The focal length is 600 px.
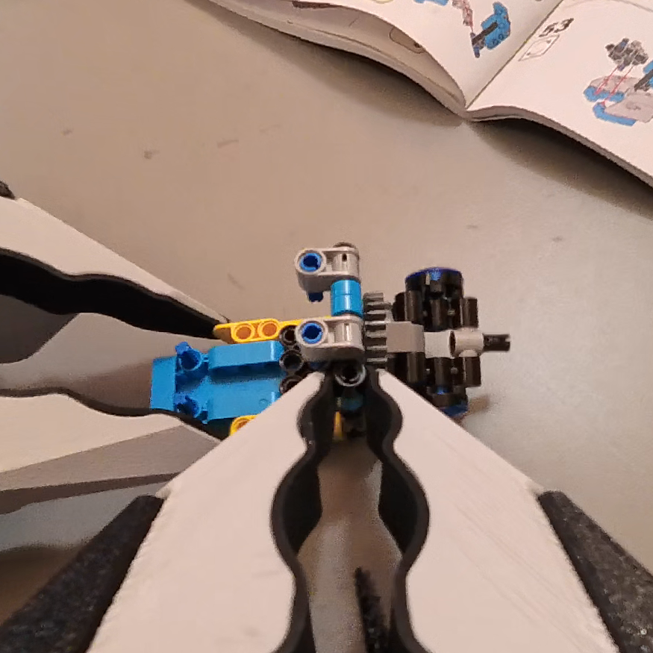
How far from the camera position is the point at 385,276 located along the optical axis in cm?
20.8

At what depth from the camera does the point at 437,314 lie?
0.535 feet

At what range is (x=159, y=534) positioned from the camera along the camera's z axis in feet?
0.28

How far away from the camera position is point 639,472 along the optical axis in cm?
15.9

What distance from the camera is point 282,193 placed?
0.770ft

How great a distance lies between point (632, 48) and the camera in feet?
0.72

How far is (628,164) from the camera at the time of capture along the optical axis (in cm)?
20.0

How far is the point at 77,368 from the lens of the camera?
212mm
